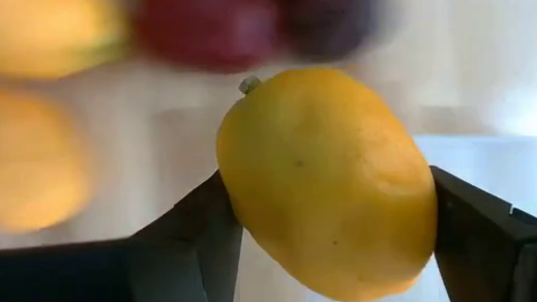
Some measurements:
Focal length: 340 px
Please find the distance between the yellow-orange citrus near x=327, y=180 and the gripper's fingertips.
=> Estimated at 0.033 metres.
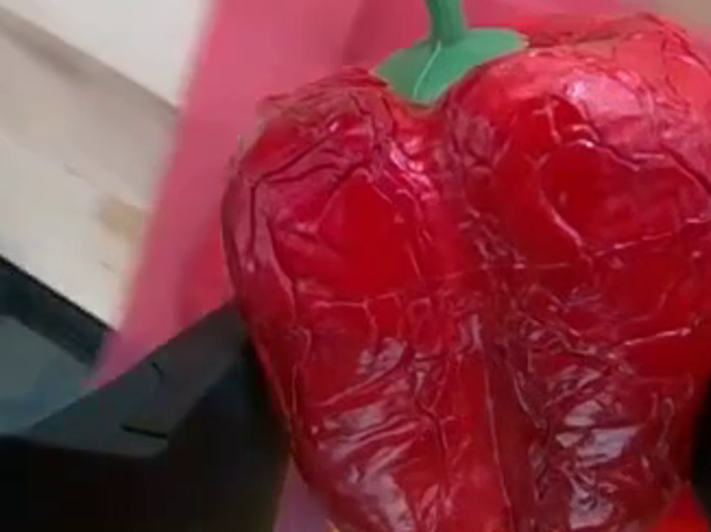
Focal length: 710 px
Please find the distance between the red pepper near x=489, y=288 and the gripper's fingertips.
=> Estimated at 0.034 metres.
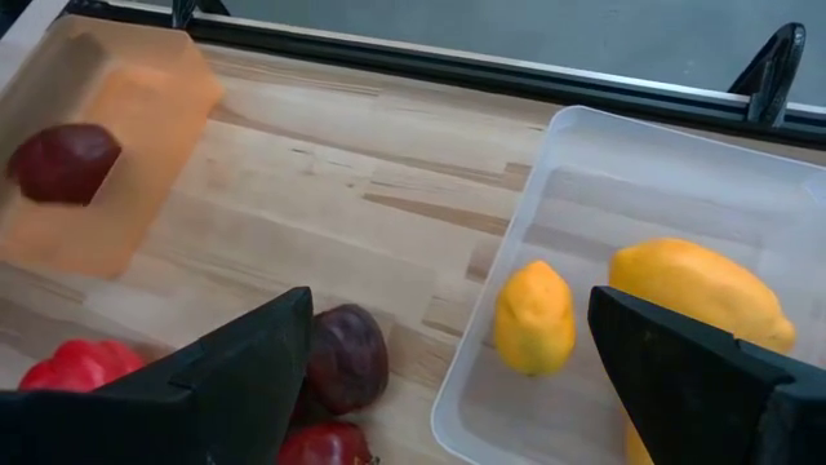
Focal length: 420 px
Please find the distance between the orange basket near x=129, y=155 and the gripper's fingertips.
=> Estimated at 0.384 metres.
